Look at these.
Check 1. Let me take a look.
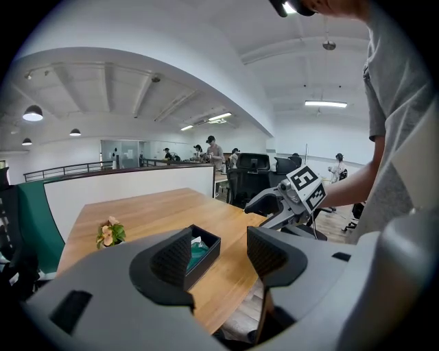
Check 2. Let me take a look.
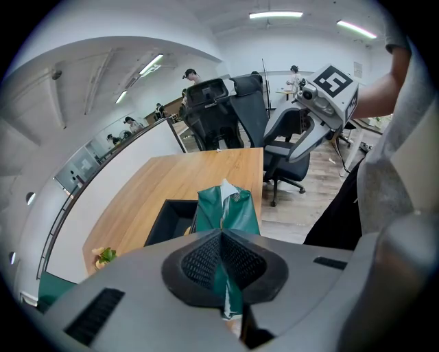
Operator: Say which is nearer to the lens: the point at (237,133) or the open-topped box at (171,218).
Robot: The open-topped box at (171,218).
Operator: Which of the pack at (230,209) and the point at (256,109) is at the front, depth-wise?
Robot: The pack at (230,209).
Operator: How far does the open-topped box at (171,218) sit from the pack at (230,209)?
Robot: 0.26 metres.
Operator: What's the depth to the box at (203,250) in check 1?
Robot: 0.27 metres.
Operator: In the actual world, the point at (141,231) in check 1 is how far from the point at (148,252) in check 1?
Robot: 0.52 metres.
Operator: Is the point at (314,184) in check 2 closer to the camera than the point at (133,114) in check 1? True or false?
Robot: True.
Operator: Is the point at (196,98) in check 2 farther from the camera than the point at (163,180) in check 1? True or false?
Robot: False.
